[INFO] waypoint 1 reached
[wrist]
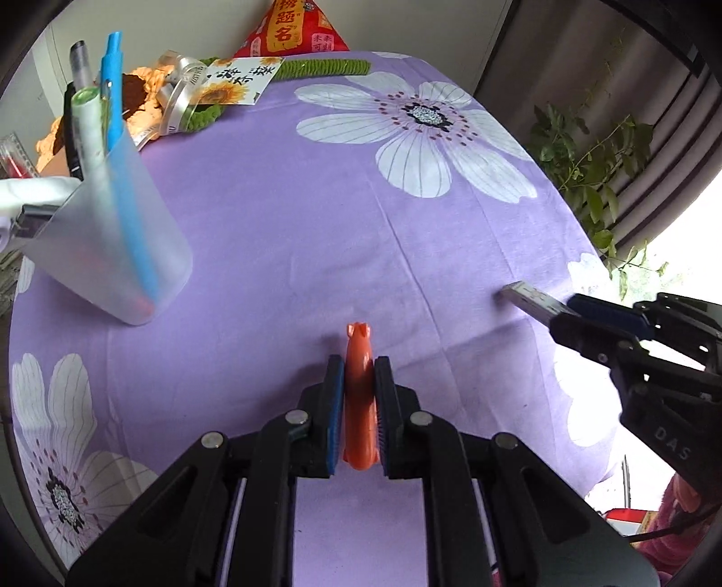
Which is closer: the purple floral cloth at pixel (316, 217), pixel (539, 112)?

purple floral cloth at pixel (316, 217)

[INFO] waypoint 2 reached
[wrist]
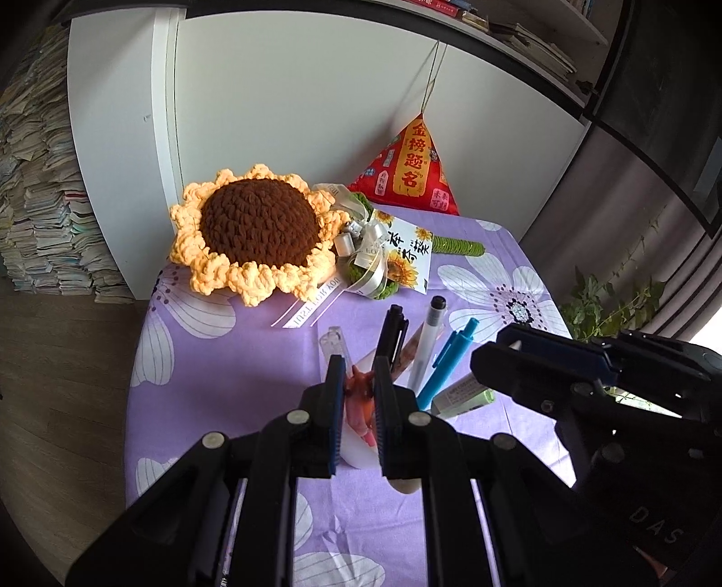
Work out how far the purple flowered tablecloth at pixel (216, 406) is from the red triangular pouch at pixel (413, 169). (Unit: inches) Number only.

18.7

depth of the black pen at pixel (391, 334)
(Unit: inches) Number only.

6.0

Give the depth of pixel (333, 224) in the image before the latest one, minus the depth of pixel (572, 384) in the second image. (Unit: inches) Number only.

3.9

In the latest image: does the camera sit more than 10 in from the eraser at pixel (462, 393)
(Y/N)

N

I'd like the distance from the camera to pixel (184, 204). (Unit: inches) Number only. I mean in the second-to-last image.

6.3

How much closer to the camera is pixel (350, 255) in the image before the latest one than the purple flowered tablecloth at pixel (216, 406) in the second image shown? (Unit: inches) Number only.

1.6

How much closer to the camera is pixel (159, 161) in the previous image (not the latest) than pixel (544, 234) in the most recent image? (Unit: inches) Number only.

25.5

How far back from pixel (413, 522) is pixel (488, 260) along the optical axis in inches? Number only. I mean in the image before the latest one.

2.7

